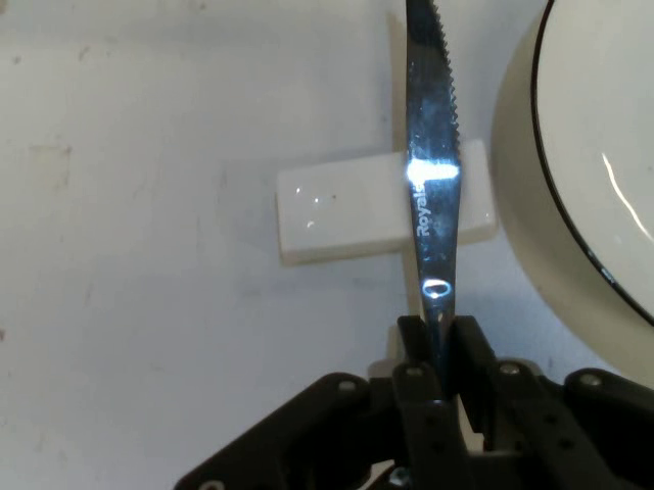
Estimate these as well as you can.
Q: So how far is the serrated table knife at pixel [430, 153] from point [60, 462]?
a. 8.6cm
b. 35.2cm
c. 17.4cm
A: c. 17.4cm
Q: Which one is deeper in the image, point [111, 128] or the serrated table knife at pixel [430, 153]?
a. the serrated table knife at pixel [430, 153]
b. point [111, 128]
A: b. point [111, 128]
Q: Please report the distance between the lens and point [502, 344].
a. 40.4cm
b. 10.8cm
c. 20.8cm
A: c. 20.8cm
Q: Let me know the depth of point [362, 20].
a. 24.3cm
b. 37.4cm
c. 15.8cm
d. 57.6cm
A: a. 24.3cm
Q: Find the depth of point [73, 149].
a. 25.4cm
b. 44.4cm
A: a. 25.4cm
